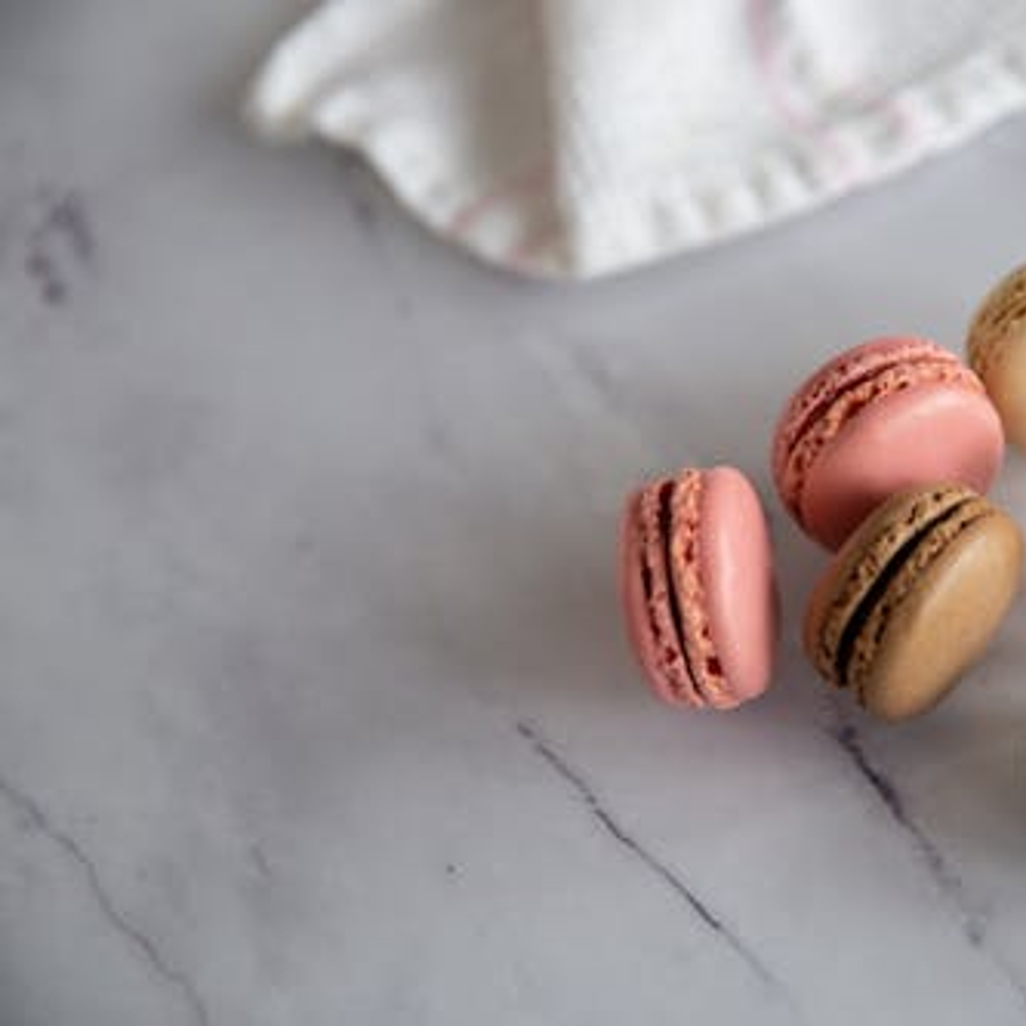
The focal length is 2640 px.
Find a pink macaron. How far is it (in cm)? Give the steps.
Location: (882, 432)
Edges: (777, 479), (981, 389)
Apparent size = √((981 - 777)² + (479 - 389)²) = 223 px
Real size ≈ 4.2 cm
Depth = focal length × real size / apparent size = 2640 × 4.2 / 223 = 49.7 cm
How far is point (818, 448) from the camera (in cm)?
49.9
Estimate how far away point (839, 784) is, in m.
0.493
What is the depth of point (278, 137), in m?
0.604
